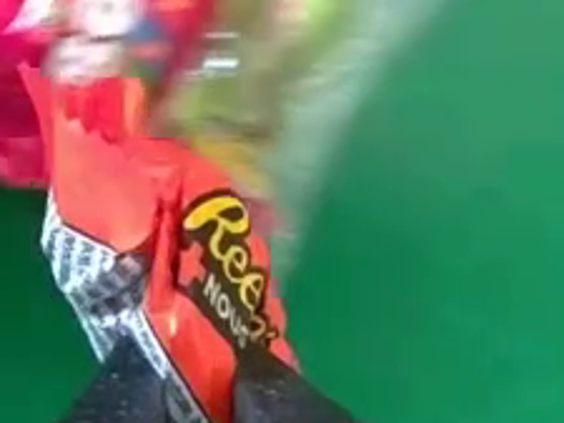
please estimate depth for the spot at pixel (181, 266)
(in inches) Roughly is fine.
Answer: Approx. 4in
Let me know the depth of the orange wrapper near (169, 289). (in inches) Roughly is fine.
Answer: Approx. 4in
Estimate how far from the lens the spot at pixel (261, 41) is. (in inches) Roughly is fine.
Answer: Approx. 6in
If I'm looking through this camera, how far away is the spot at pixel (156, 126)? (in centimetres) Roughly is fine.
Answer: Approx. 13cm
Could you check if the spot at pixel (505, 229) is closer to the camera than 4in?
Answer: No
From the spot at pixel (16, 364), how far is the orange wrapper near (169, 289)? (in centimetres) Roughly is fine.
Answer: Approx. 6cm
